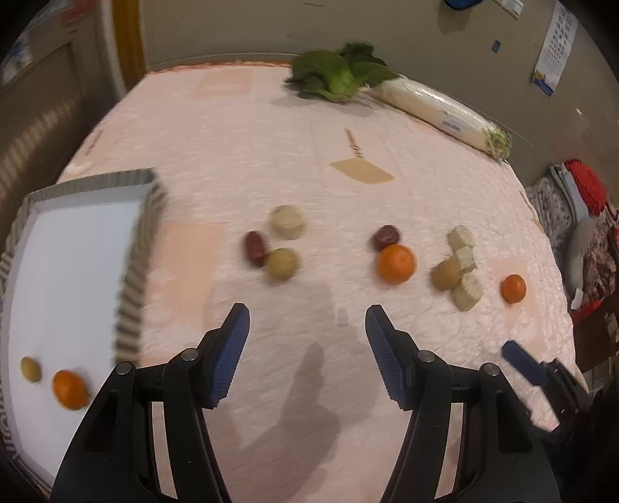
> Which one is less deep in the scene, the spot at x=113, y=266 or the tray located at x=132, y=271?
The tray located at x=132, y=271.
> Length of the straight line joining the spot at x=343, y=262 and the tray located at x=132, y=271?
165 mm.
> Please determine how far apart the spot at x=226, y=447 and the spot at x=113, y=266 are.
171 mm.
> Pick the nearer of the spot at x=378, y=202 and the spot at x=246, y=421.
The spot at x=246, y=421.
> Of the spot at x=226, y=447 and the spot at x=343, y=262, which one is farther from the camera?
The spot at x=343, y=262.
> Please give distance of the spot at x=373, y=329 from the spot at x=473, y=120.
443 mm.
> Estimate the distance between the camera and the spot at x=473, y=120.
306 mm.
